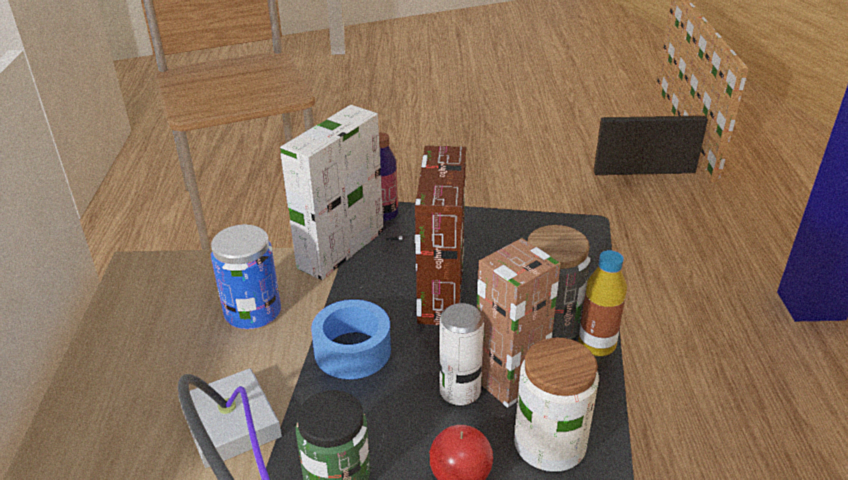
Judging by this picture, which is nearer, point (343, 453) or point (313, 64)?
point (343, 453)

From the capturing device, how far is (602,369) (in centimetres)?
104.7

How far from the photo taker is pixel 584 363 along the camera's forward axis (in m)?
0.86

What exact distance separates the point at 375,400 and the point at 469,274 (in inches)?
11.46

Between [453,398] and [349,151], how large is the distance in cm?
39.9

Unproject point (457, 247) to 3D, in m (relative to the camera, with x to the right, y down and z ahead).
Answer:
(0.045, 0.010, 1.034)

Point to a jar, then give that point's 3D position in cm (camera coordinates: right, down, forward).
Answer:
(246, 276), at (-24.1, 5.0, 105.5)

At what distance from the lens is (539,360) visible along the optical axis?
2.831 feet

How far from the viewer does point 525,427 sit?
0.89 m

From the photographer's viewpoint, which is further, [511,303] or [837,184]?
[837,184]

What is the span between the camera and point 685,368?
6.773 ft

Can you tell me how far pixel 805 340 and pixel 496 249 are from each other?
1313mm

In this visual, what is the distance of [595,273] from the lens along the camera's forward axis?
1.01 meters

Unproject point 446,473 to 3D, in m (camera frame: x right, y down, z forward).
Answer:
(0.025, 0.259, 0.862)

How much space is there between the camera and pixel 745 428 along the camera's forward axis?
1.90 meters

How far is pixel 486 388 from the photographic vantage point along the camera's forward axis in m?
1.02

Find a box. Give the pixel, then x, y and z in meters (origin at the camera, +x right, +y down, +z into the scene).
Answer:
[333, 190], at (-0.134, -0.073, 1.149)

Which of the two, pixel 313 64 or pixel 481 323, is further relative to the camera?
pixel 313 64

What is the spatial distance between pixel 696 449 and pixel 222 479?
1.55 metres
